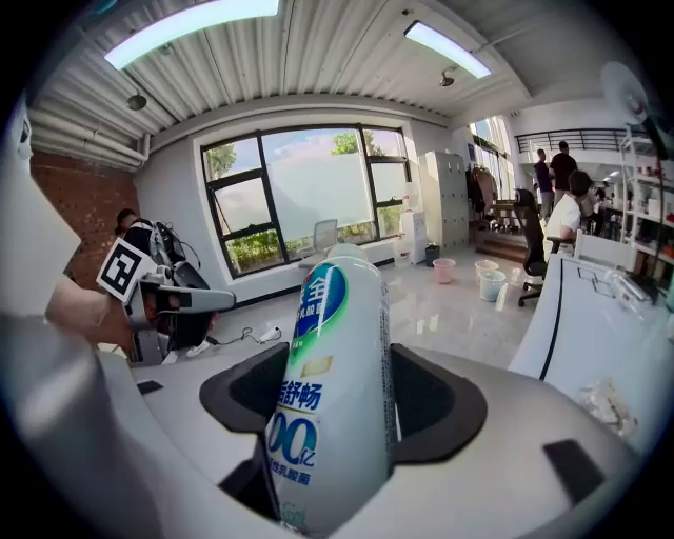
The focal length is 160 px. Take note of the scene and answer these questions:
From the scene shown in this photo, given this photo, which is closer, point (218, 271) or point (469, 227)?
point (218, 271)

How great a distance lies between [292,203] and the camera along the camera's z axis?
7.672 ft

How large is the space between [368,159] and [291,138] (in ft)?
4.37

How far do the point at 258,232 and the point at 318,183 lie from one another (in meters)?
1.23

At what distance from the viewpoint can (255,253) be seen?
2359mm

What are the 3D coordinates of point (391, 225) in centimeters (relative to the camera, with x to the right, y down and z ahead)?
(99.5, -82.5, 298.7)

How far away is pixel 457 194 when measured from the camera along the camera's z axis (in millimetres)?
2381

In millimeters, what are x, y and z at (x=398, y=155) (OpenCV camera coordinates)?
(1138, -2210, 2637)

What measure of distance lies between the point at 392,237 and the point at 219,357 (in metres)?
3.17

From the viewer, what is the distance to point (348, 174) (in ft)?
8.16

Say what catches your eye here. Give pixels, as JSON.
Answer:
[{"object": "bottle", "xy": [335, 390]}]

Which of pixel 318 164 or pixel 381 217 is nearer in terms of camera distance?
pixel 318 164

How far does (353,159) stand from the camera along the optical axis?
243.9cm

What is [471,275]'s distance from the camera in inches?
70.23

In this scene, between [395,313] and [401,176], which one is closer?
[395,313]

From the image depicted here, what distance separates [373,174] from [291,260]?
2105 millimetres

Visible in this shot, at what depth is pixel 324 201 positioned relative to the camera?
2.50 metres

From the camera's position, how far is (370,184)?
8.478 ft
